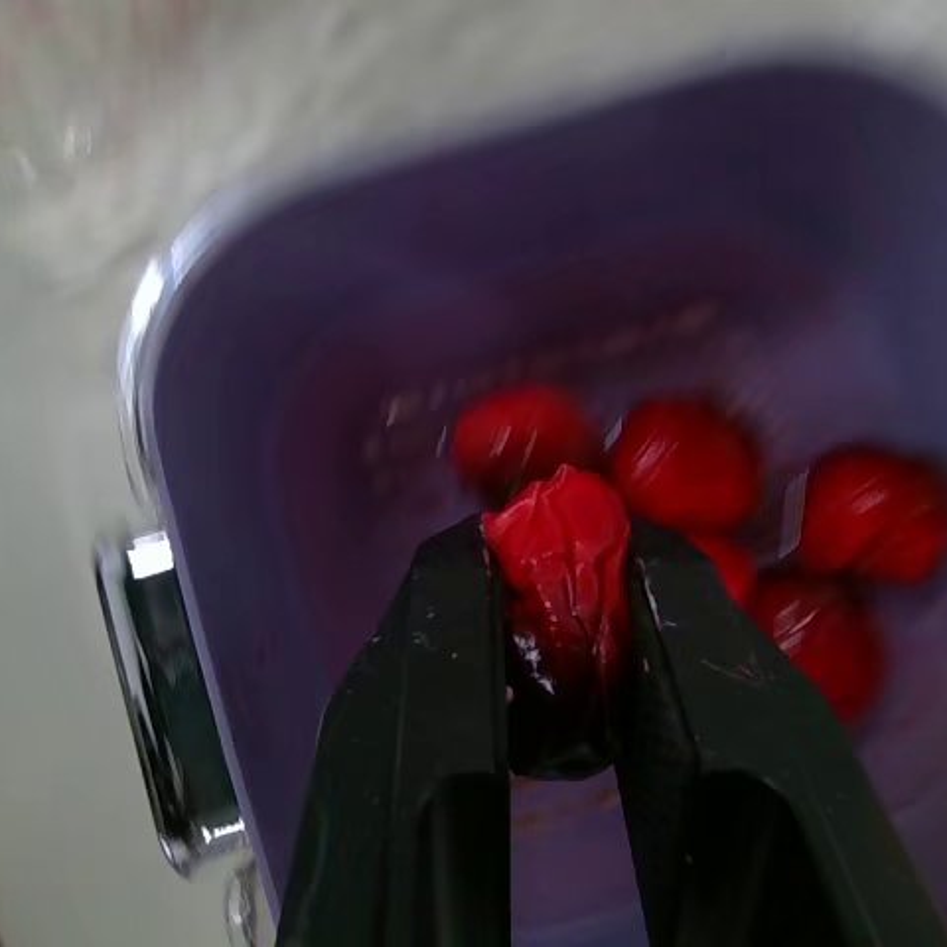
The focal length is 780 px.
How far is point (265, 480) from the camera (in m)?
0.133
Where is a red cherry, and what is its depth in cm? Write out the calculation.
Location: (685, 468)
Edges: (610, 466), (760, 466)
Span in pixels = 760 − 610 = 150 px
Physical span ≈ 2.8 cm
Depth = focal length × physical span / span in pixels = 780 × 2.8 / 150 = 14.6 cm
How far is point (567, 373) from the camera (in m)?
0.168
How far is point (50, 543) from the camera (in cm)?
17.7
